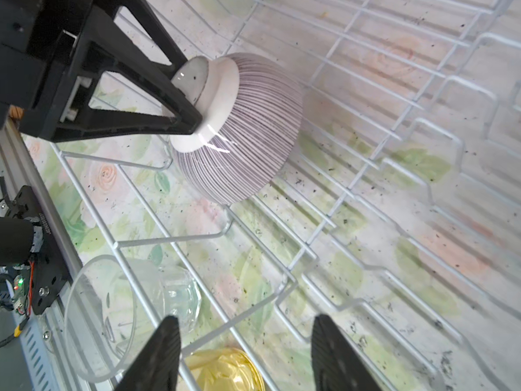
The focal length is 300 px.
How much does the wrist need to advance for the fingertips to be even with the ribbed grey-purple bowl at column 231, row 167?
11.0 cm.
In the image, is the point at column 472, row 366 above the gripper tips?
No.
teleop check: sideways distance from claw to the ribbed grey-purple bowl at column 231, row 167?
0.7 cm to the left.
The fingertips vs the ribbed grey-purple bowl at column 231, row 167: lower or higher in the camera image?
Lower.
